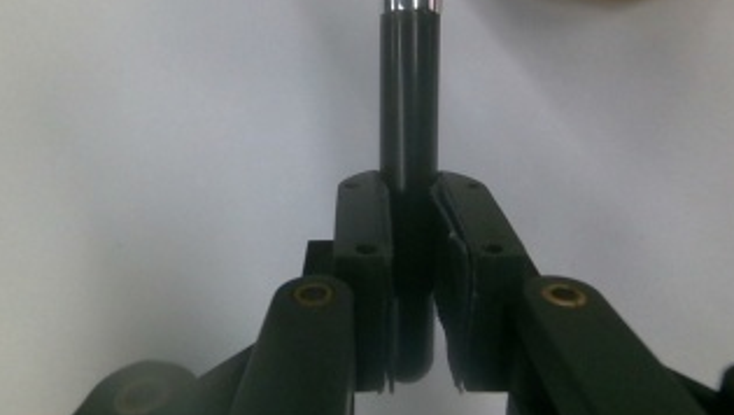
Of the spot at (36, 145) and the handle at (406, 101), the one with the larger depth is the spot at (36, 145).
Looking through the camera, the spot at (85, 194) is about 179 millimeters away.
The distance between the lens and the spot at (602, 322) is 64 millimeters.
Of the spot at (159, 8) and the spot at (690, 106), the one sitting further away is the spot at (159, 8).
The distance between the lens and the spot at (45, 353) is 163 millimeters.
In this image, the depth of the spot at (120, 33) is roughly 198 millimeters.
